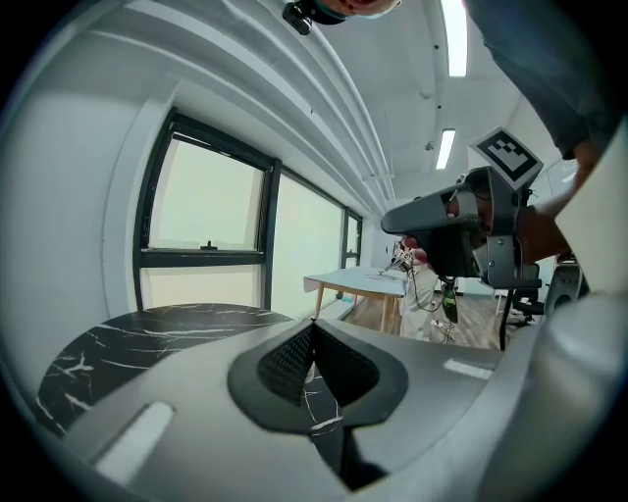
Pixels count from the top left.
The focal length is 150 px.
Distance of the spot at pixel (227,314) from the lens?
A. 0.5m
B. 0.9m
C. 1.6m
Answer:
A
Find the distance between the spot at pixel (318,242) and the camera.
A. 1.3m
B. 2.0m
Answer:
B
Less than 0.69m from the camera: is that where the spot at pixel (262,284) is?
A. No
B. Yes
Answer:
A
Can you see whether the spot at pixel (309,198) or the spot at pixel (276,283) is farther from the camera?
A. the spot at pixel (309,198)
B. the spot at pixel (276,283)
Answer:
A
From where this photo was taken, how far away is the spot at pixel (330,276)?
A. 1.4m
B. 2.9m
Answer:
A
